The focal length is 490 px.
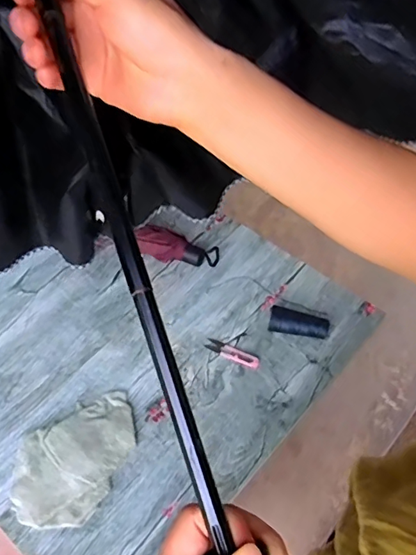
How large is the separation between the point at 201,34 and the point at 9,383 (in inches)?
27.81

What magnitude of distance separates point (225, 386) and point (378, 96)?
0.479m

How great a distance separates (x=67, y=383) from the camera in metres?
0.822

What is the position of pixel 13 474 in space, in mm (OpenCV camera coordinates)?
(-301, 305, 726)

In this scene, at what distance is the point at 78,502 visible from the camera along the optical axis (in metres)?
0.689

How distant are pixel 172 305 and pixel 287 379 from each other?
0.250 m

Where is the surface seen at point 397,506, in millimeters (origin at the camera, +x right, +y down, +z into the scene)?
(122, 148, 299)

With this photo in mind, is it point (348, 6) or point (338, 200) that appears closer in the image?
point (338, 200)

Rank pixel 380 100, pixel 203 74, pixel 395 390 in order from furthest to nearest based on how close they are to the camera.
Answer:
1. pixel 395 390
2. pixel 380 100
3. pixel 203 74

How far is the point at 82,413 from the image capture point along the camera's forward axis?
774 millimetres

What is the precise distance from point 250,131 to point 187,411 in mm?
181

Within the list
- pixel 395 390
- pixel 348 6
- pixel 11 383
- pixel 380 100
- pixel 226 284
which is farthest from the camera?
pixel 395 390

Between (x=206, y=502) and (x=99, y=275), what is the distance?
778 mm

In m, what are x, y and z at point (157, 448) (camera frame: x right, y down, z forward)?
(-0.082, 0.275, 0.755)

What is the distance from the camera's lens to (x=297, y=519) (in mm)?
1110

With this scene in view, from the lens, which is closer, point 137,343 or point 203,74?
point 203,74

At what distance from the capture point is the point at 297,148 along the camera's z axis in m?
0.330

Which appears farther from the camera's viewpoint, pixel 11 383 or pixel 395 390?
pixel 395 390

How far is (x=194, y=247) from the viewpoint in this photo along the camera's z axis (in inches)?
37.85

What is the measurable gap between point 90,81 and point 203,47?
8.5 cm

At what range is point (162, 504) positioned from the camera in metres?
0.704

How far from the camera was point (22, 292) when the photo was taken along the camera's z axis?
0.945 m

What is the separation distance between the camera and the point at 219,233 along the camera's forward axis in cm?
101.1
